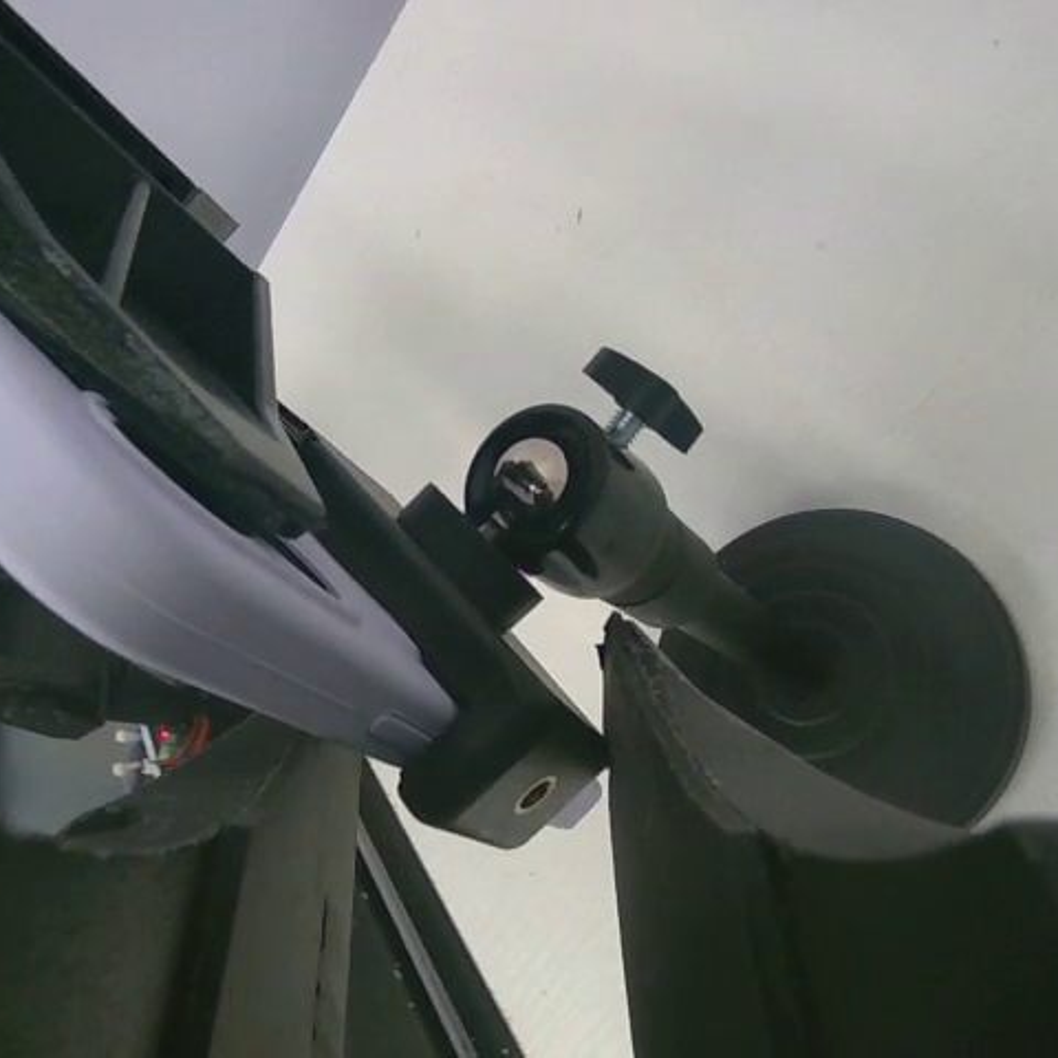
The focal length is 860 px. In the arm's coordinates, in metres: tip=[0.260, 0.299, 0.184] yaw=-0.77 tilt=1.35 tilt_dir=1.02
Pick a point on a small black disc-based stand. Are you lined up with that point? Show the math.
Small black disc-based stand: at (907, 695)
Spot straight below the gripper: (869, 741)
Error right in the image ~ 0.013 m
Error up in the image ~ 0.013 m
Image right, in the arm's axes = (cos(yaw), sin(yaw)) = (cos(-0.77), sin(-0.77)) = (0.718, -0.696)
Image up, in the arm's axes = (-sin(yaw), cos(yaw)) = (0.696, 0.718)
Move = error right * image right + error up * image up = 0.013 * (0.718, -0.696) + 0.013 * (0.696, 0.718) = (0.018, 0.000) m
Goal = tip + move = (0.260, 0.299) + (0.018, 0.000) = (0.278, 0.299) m
Distance to move = sqrt(0.018**2 + 0.000**2) = 0.018 m
Lined up (within 0.02 m)? 0.018 < 0.02, so yes
